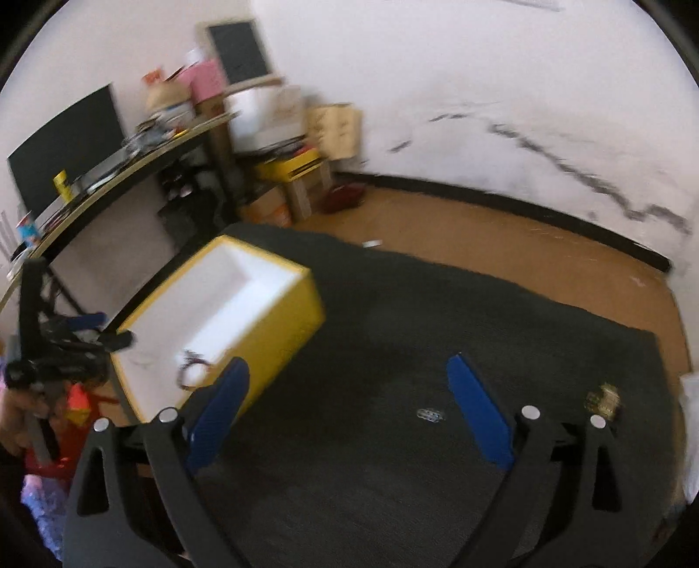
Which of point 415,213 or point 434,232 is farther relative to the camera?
point 415,213

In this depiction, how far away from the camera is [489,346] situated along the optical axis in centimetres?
35.3

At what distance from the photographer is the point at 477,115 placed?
1.072 m

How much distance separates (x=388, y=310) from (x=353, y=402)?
0.164m

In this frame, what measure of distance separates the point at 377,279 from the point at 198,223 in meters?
1.000

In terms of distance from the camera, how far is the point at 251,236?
668 millimetres

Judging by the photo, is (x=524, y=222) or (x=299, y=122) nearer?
(x=524, y=222)

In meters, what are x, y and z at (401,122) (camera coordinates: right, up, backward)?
(0.294, 0.950, -1.324)

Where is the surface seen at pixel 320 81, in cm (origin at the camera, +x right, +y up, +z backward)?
(-19.6, 130.1, -132.5)

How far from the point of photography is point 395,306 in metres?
0.436

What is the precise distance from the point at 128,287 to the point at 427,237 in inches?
65.08

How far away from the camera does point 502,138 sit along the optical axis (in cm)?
108.9

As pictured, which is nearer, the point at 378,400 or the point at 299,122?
the point at 378,400

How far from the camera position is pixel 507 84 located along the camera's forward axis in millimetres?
862

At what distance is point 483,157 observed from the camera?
48.14 inches

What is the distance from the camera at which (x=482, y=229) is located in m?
1.270

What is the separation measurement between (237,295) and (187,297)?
10.5 cm
